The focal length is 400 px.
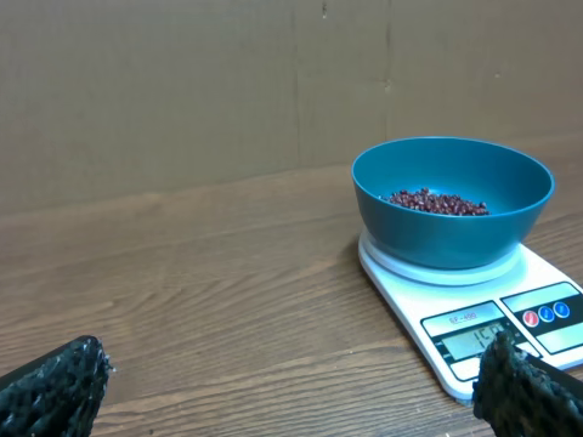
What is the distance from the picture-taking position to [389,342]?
0.311 metres

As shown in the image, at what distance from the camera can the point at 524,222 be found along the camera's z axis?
0.934 ft

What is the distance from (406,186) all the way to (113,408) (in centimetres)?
33.3

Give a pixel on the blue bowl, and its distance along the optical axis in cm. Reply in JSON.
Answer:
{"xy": [452, 193], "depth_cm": 41.6}

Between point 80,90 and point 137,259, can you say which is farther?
point 80,90

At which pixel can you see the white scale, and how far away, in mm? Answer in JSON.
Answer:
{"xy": [516, 318], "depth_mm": 298}

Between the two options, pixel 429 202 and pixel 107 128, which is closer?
pixel 429 202

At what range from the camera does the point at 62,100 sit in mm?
517

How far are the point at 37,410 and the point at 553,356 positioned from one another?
1.019 ft

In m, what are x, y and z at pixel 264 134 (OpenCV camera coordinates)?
(-0.041, -0.127, 0.598)

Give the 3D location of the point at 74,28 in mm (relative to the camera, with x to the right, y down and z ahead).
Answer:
(-265, -233, 485)

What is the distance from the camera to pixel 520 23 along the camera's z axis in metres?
0.606

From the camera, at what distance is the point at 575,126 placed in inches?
28.26

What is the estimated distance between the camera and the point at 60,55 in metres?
0.494

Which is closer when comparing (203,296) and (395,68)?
(203,296)

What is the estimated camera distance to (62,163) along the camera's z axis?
1.817ft

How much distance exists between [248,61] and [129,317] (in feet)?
1.216

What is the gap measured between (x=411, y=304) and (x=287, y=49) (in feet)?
1.308

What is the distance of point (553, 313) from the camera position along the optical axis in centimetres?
29.9
